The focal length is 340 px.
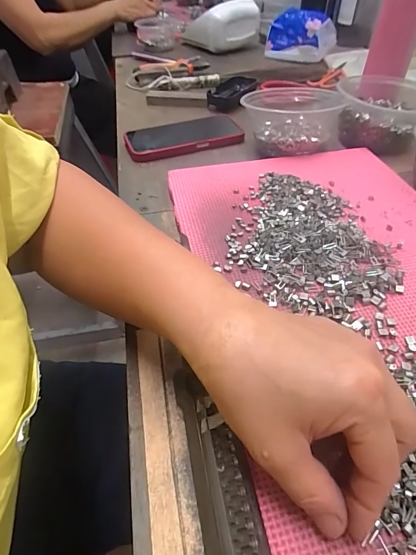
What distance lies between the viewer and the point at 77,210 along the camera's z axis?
0.23 m

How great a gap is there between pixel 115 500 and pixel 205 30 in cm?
92.4

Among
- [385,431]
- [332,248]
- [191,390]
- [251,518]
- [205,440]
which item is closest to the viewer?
[385,431]

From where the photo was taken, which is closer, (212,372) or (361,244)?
(212,372)

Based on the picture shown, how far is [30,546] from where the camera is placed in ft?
0.98

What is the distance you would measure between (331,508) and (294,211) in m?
0.25

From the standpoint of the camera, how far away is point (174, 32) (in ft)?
3.05

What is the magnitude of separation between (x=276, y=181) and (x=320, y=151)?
115 mm

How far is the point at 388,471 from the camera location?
14.2 centimetres

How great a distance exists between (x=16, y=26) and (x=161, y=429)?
1060mm

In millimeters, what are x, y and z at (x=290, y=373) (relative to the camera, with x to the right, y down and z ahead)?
(36, 42, 146)

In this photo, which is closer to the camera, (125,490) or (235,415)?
(235,415)

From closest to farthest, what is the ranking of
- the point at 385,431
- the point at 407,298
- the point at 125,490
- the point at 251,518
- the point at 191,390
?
the point at 385,431
the point at 251,518
the point at 191,390
the point at 407,298
the point at 125,490

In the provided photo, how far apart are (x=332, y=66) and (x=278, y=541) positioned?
780mm

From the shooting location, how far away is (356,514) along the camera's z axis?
0.16 meters

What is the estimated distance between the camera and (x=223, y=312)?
168mm

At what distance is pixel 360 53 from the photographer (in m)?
0.69

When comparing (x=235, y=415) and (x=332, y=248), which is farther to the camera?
(x=332, y=248)

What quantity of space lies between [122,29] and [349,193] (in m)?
0.98

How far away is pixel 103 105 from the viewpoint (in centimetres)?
107.3

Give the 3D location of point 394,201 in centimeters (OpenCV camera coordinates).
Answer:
(20.3, -8.2, 36.5)

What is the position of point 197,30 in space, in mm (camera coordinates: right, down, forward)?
(-25, -597, 826)

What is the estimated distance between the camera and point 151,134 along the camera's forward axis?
534 millimetres
